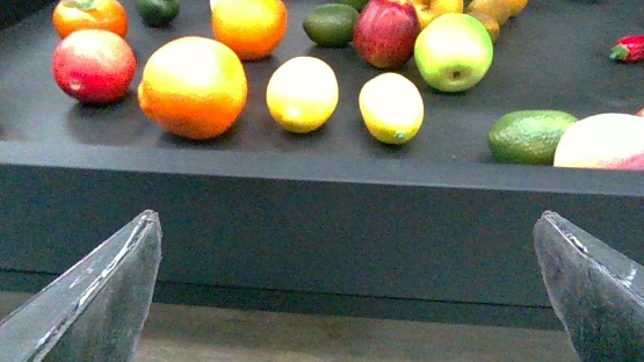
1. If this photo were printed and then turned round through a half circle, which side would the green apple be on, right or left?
Left.
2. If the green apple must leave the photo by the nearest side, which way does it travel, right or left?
Right.
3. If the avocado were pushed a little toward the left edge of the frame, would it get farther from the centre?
No.
